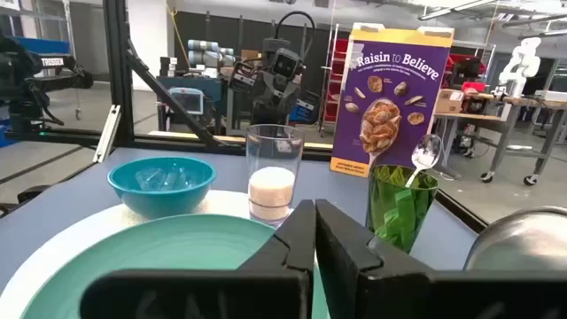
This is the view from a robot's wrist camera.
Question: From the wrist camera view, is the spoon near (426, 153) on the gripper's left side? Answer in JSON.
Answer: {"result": false}

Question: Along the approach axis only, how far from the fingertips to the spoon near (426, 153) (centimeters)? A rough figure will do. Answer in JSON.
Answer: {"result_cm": 28}

